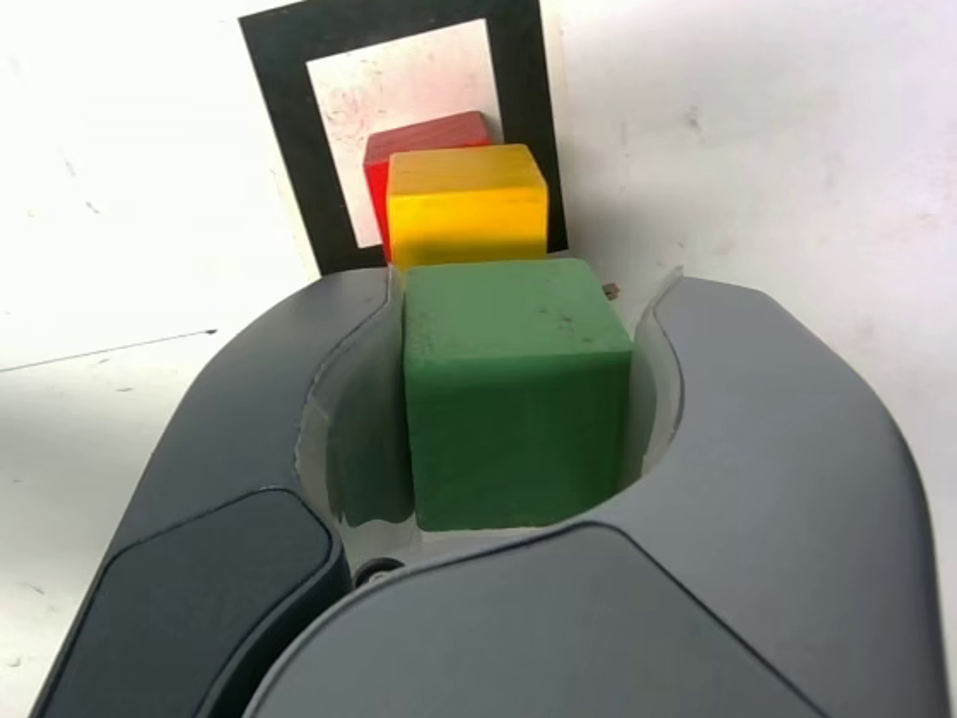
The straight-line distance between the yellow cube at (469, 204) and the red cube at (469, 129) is 2.3 inches.
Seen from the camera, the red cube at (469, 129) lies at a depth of 8.5 inches.
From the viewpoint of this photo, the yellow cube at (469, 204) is 6.7 inches away.
